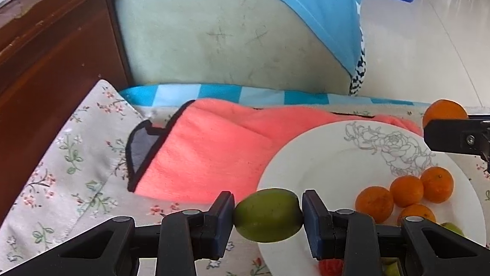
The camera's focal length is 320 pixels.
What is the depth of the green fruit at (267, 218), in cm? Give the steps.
Actual span ≈ 2.4 cm
Endpoints: (260, 190), (274, 241)
Span in the image = √((274 - 260)² + (241 - 190)²) = 53 px
Distance from the camera = focal length · actual span / span in the image = 320 · 2.4 / 53 = 14.5 cm
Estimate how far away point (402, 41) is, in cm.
120.8
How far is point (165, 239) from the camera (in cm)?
8.2
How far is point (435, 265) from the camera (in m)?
0.064
